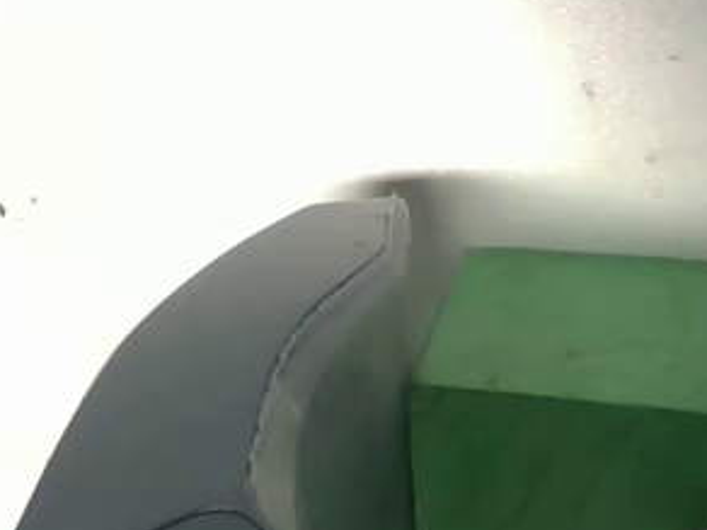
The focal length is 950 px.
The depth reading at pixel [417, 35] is 14 centimeters.
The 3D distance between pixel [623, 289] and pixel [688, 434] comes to 3 centimeters.
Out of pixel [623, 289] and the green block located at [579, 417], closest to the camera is the green block located at [579, 417].
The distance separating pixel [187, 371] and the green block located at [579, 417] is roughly 5 centimeters.
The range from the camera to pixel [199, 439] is 8 centimeters.
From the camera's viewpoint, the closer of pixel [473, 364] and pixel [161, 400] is pixel [161, 400].
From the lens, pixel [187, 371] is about 9 centimeters away.
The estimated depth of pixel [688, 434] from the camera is 11 centimeters.
